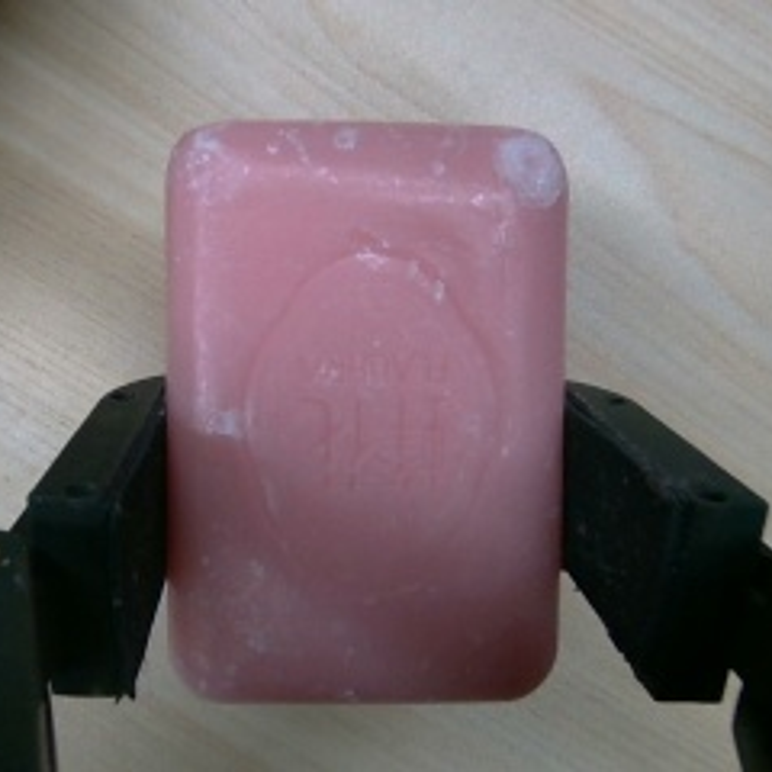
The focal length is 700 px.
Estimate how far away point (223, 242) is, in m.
0.081
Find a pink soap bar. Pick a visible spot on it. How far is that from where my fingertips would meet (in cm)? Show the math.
Where the fingertips would meet: at (353, 426), depth ≈ 11.2 cm
Pink soap bar: at (368, 233), depth ≈ 8.0 cm
Ahead = object depth - fingertip depth = 8.0 - 11.2 = -3.2 cm
Right of the fingertips ≈ -0.1 cm
Down from the fingertips ≈ -2.4 cm
Total distance = sqrt(ahead^2 + right^2 + down^2) = sqrt((-3.2)^2 + (-0.1)^2 + (-2.4)^2) = 4.0 cm
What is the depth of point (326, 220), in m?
0.080
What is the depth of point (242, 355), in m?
0.081
